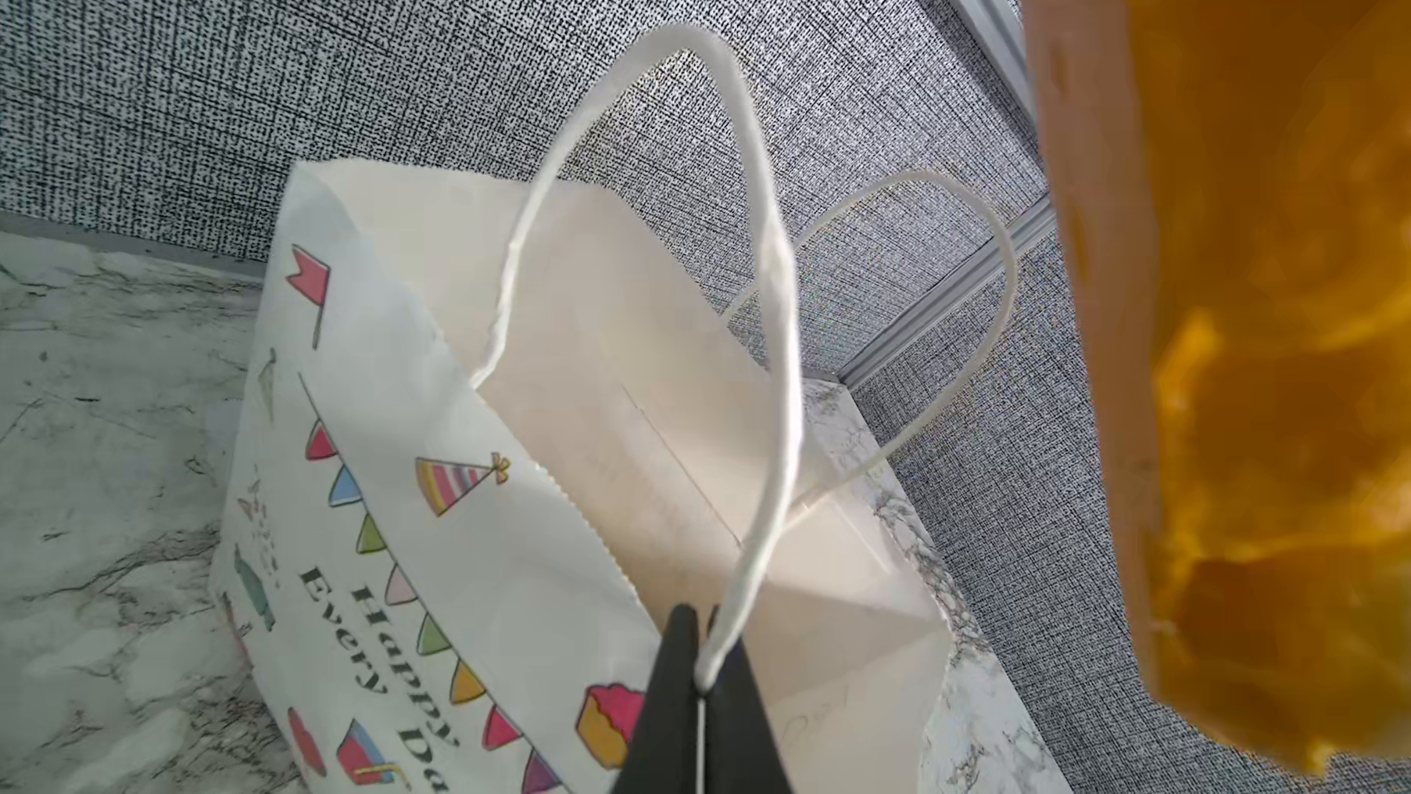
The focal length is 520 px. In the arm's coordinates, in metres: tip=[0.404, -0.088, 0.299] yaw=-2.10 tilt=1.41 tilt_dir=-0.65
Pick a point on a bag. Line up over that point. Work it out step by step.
Bag: pixel (442, 518)
Spot straight below the gripper: (596, 692)
Error right in the picture ≈ -0.038 m
Error up in the picture ≈ 0.031 m
Picture right, in the arm's axes = (cos(yaw), sin(yaw)) = (cos(-2.10), sin(-2.10)) = (-0.505, -0.863)
Picture up, in the arm's axes = (-sin(yaw), cos(yaw)) = (0.863, -0.505)
Move = error right · picture right + error up · picture up = -0.038 · (-0.505, -0.863) + 0.031 · (0.863, -0.505) = (0.046, 0.017) m
Target = tip + move = (0.404, -0.088) + (0.046, 0.017) = (0.450, -0.071) m
Length of the move = √(0.046² + 0.017²) = 0.049 m
Already lined up (within 0.02 m)? 0.049 ≥ 0.02, so no
